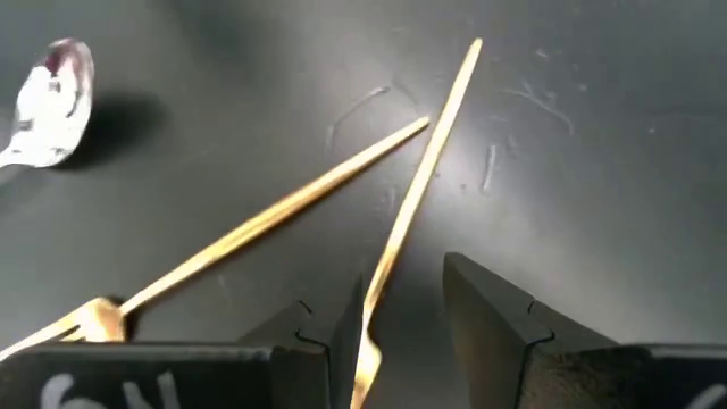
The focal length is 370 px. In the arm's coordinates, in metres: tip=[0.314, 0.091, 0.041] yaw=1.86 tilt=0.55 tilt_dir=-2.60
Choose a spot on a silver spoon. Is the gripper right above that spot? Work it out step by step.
Silver spoon: pixel (51, 84)
Spot straight below the gripper: (410, 269)
Error right in the picture: about -0.165 m
Error up in the picture: about 0.084 m
Picture right, in the arm's axes = (cos(yaw), sin(yaw)) = (cos(1.86), sin(1.86)) = (-0.285, 0.958)
Picture up, in the arm's axes = (-sin(yaw), cos(yaw)) = (-0.958, -0.285)
Move = error right * picture right + error up * picture up = -0.165 * (-0.285, 0.958) + 0.084 * (-0.958, -0.285) = (-0.033, -0.182) m
Goal = tip + move = (0.314, 0.091) + (-0.033, -0.182) = (0.281, -0.091) m
Length of the move = sqrt((-0.033)^2 + (-0.182)^2) = 0.185 m
Lined up (within 0.02 m)? 0.185 >= 0.02, so no
